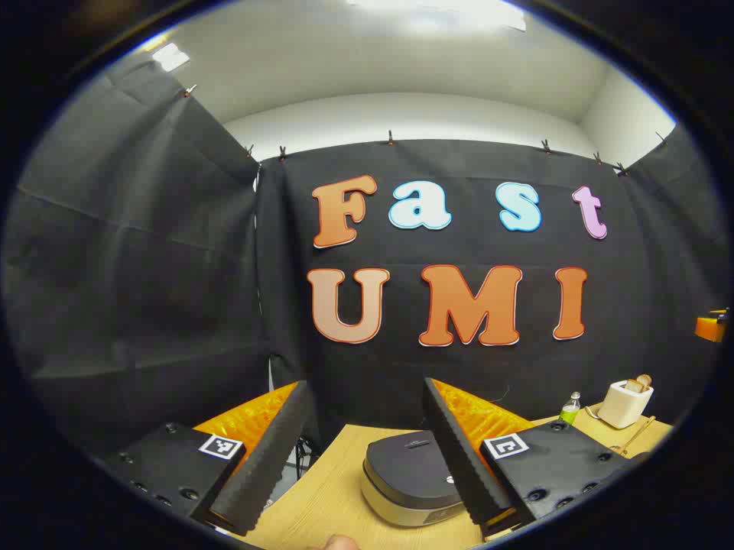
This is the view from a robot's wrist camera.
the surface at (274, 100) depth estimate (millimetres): 1254
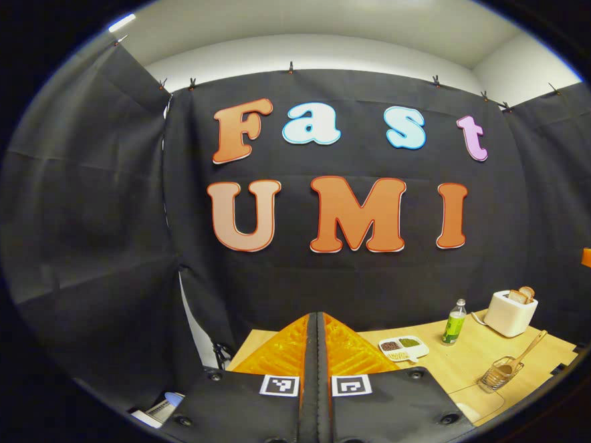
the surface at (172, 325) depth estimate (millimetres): 756
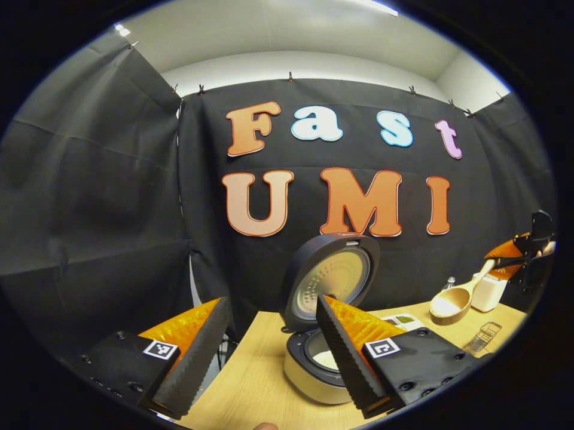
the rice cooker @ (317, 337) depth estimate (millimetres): 338
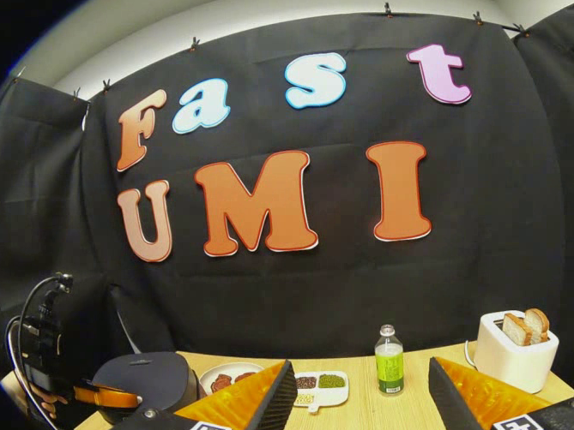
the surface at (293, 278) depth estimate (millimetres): 777
